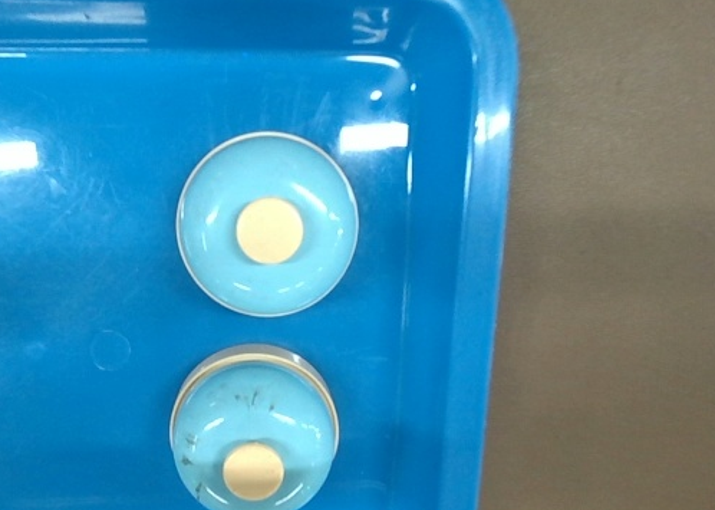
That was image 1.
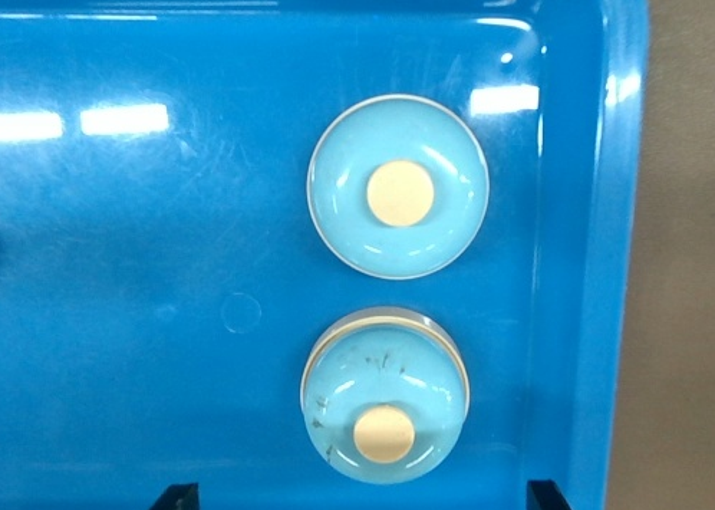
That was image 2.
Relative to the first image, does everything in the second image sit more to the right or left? right
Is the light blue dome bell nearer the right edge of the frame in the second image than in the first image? yes
